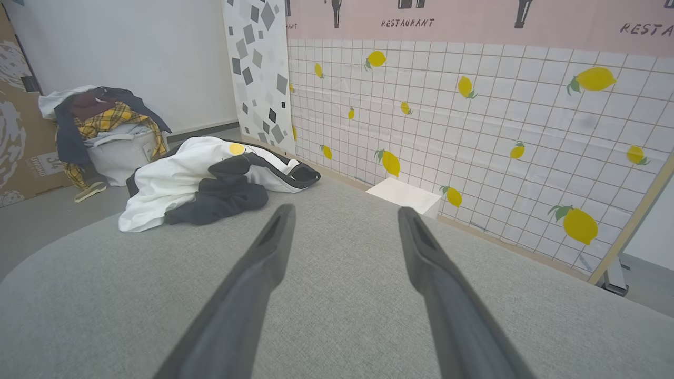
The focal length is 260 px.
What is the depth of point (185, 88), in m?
1.68
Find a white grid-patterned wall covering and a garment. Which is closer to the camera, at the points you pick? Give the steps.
White grid-patterned wall covering: at (453, 140), depth ≈ 78.3 cm
Garment: at (162, 185), depth ≈ 38.1 cm
Compare the depths: 38.1 < 78.3
Answer: garment
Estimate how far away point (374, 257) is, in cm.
31.9
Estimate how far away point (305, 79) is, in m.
1.10
